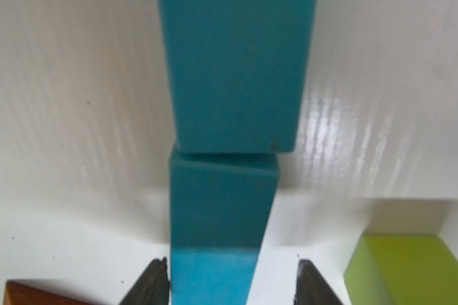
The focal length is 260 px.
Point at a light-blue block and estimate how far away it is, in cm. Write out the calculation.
Location: (210, 273)
Edges: (171, 290), (248, 293)
Size in pixels = sqrt((248 - 171)^2 + (293 - 290)^2) = 77 px
True size ≈ 2.6 cm
Distance = focal length * true size / size in pixels = 260 * 2.6 / 77 = 8.8 cm
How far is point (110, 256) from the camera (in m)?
0.11
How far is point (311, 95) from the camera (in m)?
0.07
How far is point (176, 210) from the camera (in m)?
0.07
